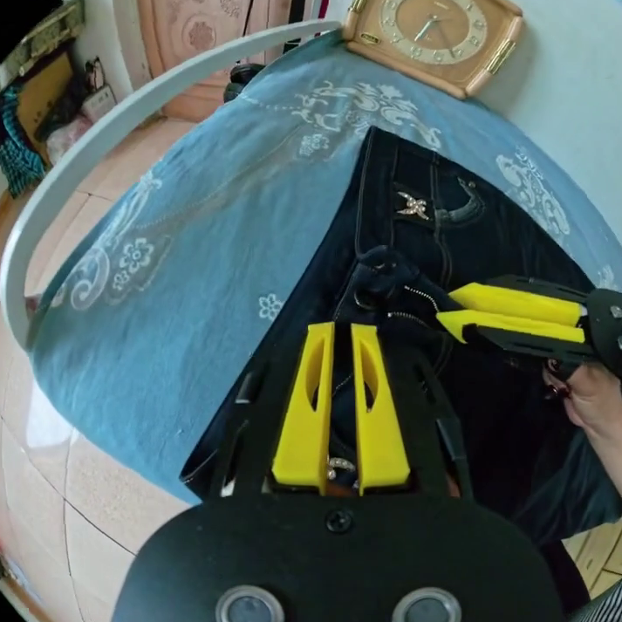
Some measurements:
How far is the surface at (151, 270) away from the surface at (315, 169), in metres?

approximately 0.283 m

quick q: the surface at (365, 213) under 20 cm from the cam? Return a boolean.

false

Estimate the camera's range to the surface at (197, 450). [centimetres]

approximately 21.9 cm

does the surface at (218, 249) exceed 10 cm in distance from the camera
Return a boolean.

true

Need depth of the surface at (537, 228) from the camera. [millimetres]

approximately 431 mm

